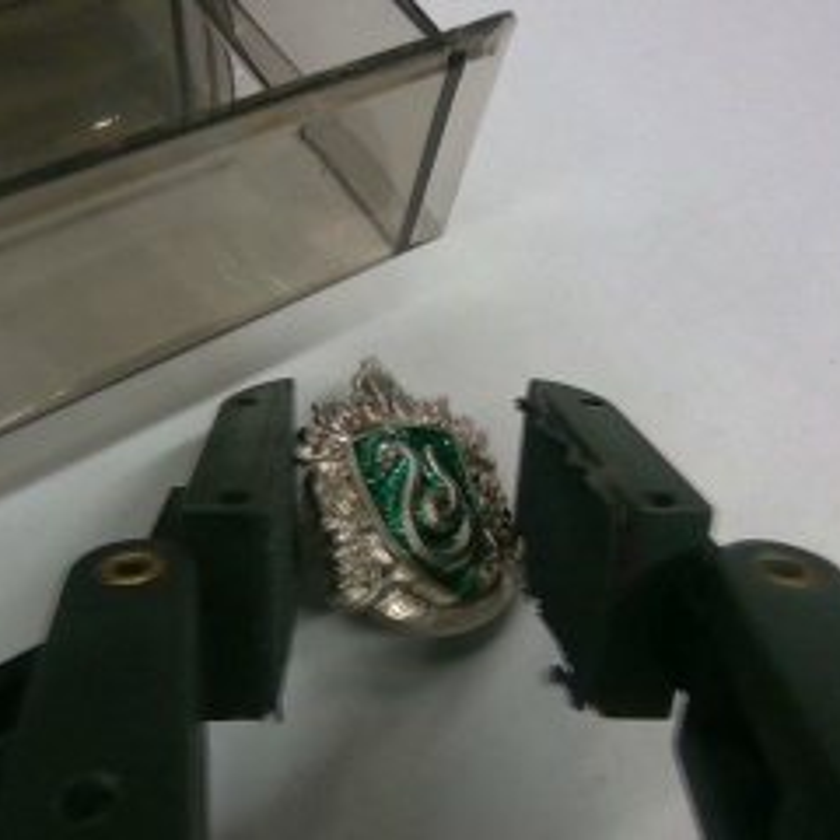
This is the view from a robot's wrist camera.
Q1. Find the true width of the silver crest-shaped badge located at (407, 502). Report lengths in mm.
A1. Around 22 millimeters, I'd say.

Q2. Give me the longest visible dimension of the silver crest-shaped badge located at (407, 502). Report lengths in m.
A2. Somewhere around 0.037 meters.

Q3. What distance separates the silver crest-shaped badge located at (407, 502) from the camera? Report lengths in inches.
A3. It's roughly 3.9 inches from the lens.

